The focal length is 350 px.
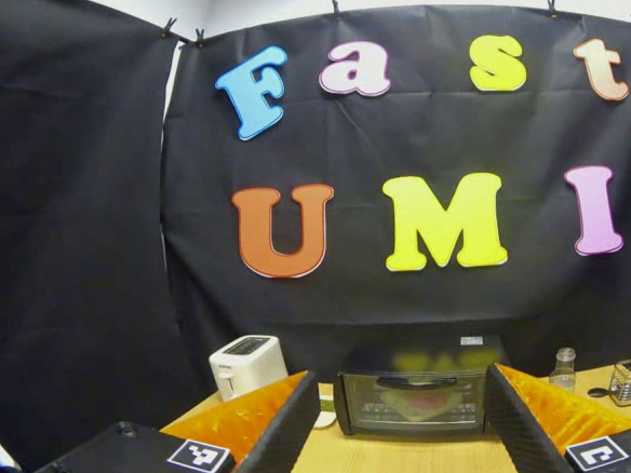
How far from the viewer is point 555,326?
713 millimetres

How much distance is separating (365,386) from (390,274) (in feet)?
1.28

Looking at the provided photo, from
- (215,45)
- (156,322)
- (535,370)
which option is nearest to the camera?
(535,370)

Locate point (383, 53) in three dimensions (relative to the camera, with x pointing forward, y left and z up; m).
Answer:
(0.891, -0.170, 0.625)

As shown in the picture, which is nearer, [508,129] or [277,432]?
[277,432]

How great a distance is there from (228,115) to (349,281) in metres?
0.70

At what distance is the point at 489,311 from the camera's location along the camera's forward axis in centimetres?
77.5

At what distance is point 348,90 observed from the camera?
92.1cm

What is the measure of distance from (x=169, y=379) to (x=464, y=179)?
1.07m

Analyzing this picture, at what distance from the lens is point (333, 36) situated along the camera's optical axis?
940 mm

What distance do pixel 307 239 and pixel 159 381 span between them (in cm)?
66.2

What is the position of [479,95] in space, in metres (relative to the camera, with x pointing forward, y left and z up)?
(0.809, -0.435, 0.454)

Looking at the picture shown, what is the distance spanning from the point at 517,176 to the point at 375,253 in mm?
446

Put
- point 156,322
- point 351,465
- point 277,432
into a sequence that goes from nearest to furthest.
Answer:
point 277,432 → point 351,465 → point 156,322

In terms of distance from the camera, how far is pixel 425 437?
53.6cm

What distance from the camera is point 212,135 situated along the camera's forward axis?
1019mm

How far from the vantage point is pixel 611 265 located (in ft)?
2.17

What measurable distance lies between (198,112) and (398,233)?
2.528 feet

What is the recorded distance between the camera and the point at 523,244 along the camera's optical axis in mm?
759

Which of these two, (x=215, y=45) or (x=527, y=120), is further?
(x=215, y=45)

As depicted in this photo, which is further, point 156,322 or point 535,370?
point 156,322

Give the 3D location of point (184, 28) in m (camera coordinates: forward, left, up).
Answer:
(1.065, 0.591, 0.897)

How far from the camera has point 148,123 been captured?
0.93m
